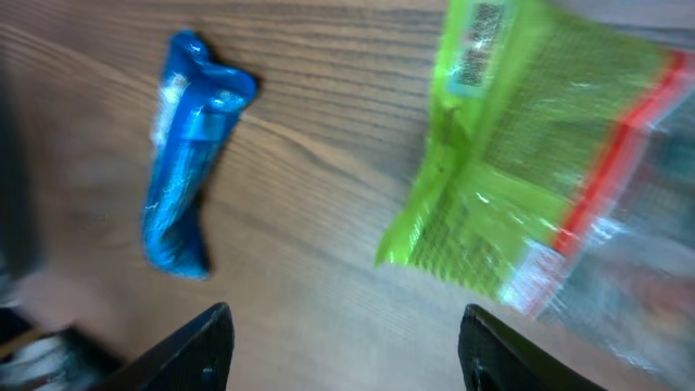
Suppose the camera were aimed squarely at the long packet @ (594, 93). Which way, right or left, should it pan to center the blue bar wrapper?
left
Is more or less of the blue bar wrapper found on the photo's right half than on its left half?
less
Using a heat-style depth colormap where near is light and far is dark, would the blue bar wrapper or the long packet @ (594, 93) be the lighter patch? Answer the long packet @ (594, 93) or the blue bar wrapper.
the long packet
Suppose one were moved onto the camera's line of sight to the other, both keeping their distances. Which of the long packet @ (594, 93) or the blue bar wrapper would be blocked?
the blue bar wrapper
